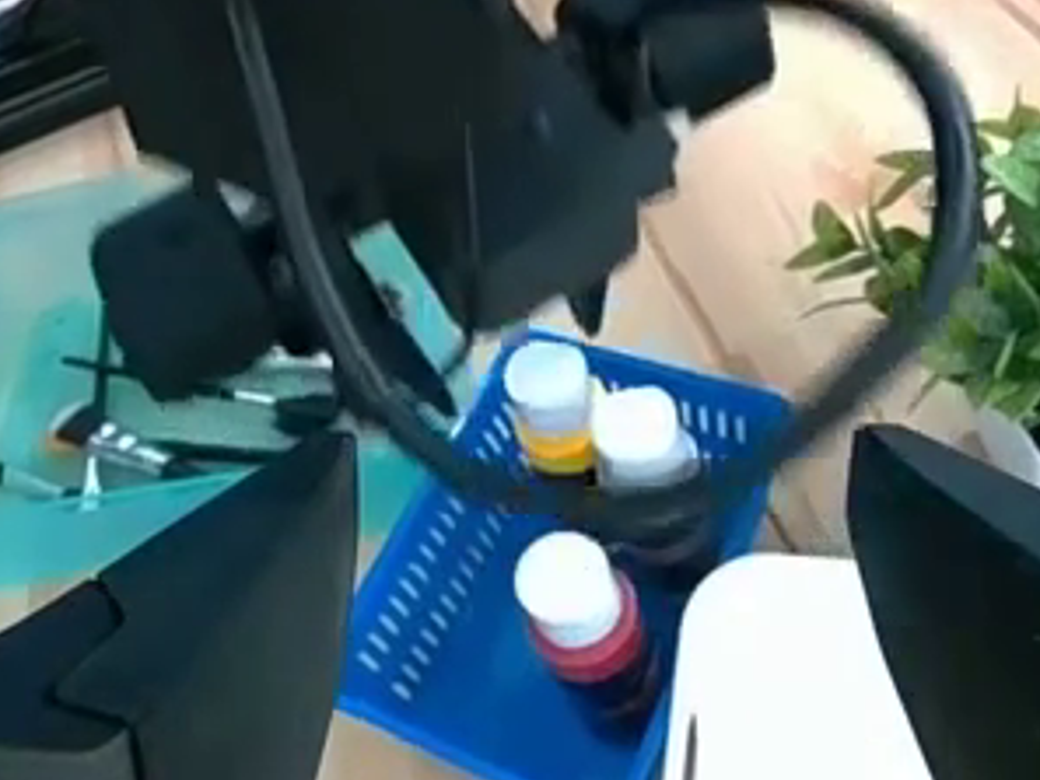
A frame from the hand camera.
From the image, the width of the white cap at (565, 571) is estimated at 27 mm.
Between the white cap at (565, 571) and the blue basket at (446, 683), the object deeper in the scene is the blue basket.
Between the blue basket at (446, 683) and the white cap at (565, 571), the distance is 118 mm.
